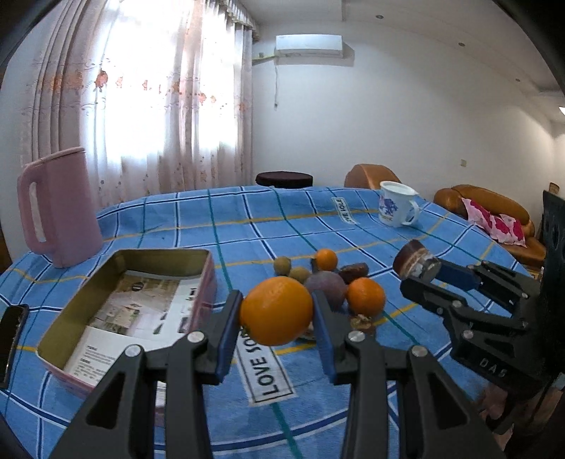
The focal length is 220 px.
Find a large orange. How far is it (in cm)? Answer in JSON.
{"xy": [277, 309], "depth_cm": 9.5}
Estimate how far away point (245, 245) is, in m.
0.365
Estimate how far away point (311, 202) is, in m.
0.503
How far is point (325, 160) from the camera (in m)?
2.416
